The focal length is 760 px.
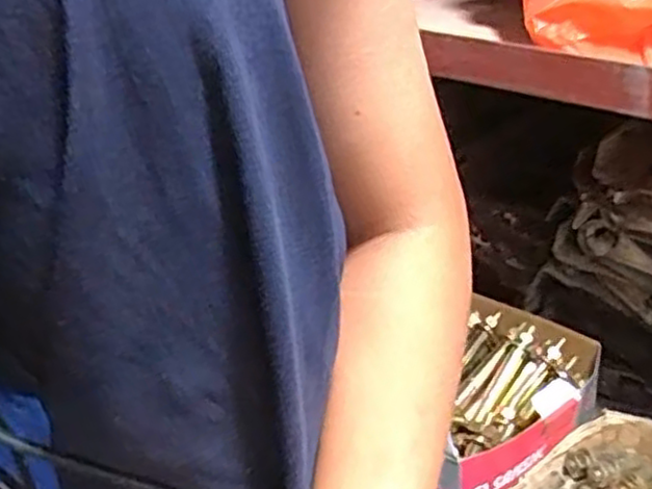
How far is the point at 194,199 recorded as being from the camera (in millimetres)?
223

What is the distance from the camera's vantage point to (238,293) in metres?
0.250

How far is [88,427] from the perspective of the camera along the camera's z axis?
0.272 m

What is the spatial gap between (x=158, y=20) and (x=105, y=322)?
0.091 metres

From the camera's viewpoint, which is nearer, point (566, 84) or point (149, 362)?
point (149, 362)

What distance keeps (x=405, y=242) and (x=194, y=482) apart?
0.126m

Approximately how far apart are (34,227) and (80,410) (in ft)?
0.248

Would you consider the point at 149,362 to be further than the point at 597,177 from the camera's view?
No

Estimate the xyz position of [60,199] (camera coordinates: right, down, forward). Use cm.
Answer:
(-6.6, -1.1, 20.6)

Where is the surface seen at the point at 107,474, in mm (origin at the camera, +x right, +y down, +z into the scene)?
(-82, 89, 302)

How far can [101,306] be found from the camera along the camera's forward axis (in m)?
0.232

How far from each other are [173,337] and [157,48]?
0.095m

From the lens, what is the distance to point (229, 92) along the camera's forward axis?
8.11 inches

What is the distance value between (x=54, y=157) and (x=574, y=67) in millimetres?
321

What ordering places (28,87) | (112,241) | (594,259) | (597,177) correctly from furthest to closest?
(594,259) > (597,177) > (112,241) > (28,87)

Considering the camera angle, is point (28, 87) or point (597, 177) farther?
point (597, 177)

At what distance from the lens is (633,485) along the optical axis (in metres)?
0.491

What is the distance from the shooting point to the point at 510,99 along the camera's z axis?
65.7 centimetres

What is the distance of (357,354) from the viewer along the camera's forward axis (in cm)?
30.8

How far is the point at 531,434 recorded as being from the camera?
0.499 m

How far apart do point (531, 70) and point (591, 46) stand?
4.2 cm

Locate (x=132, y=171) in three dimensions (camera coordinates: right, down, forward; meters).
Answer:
(-0.049, -0.019, 0.210)

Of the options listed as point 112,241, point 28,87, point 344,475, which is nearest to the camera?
point 28,87
